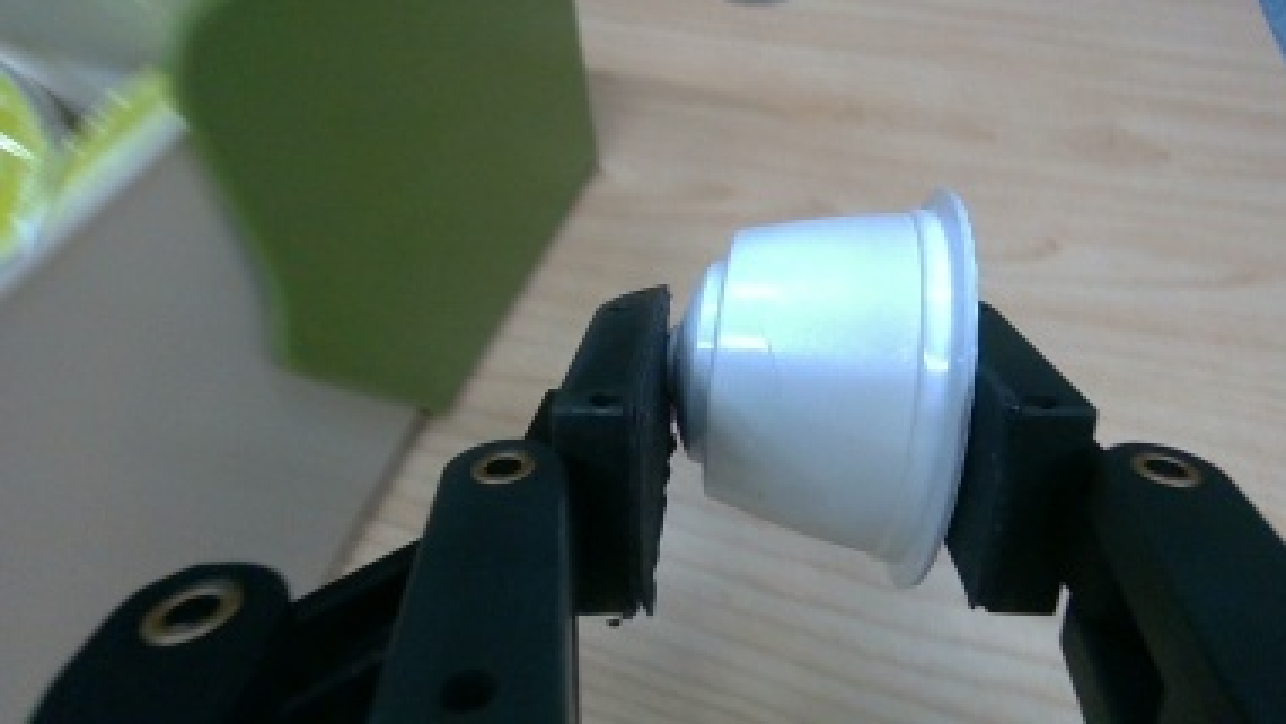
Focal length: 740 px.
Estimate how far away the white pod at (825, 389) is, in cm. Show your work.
Real size ≈ 3.4 cm
Edge pixels: (678, 389), (972, 389)
Apparent size = 972 - 678 = 294 px
Distance = focal length · real size / apparent size = 740 · 3.4 / 294 = 8.6 cm
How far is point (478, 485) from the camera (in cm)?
6.8
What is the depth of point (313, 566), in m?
0.174
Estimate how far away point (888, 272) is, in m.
0.086
